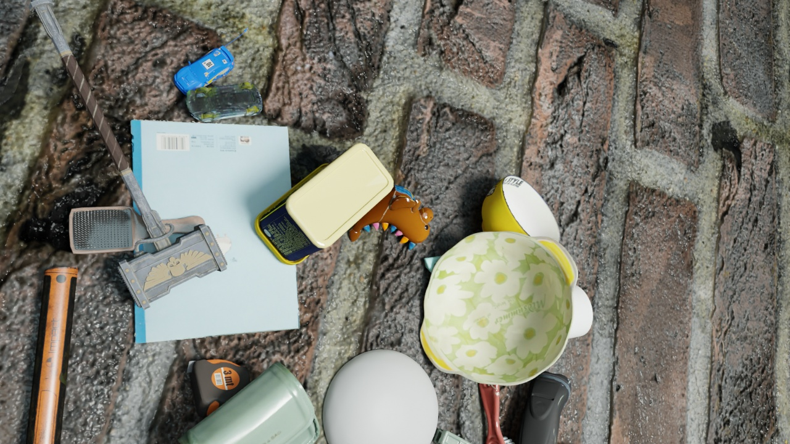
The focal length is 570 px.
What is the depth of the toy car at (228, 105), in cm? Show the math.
Edge pixels: (187, 107), (261, 96)
True span across the view ≈ 8.9 cm
Span in pixels = √((261 - 187)² + (107 - 96)²) = 75 px
Distance from the camera = focal length × true span / span in pixels = 570 × 8.9 / 75 = 67.6 cm
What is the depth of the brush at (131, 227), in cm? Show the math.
Edge pixels: (69, 228), (203, 222)
True span across the view ≈ 14.6 cm
Span in pixels = √((203 - 69)² + (228 - 222)²) = 134 px
Distance from the camera = focal length × true span / span in pixels = 570 × 14.6 / 134 = 62.1 cm
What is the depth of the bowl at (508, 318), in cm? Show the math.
Edge pixels: (423, 308), (574, 308)
True span across the view ≈ 19.1 cm
Span in pixels = 574 - 423 = 151 px
Distance from the camera = focal length × true span / span in pixels = 570 × 19.1 / 151 = 72.1 cm
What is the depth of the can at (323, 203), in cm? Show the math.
Edge pixels: (269, 250), (379, 161)
True span across the view ≈ 16.4 cm
Span in pixels = √((379 - 269)² + (250 - 161)²) = 141 px
Distance from the camera = focal length × true span / span in pixels = 570 × 16.4 / 141 = 66.3 cm
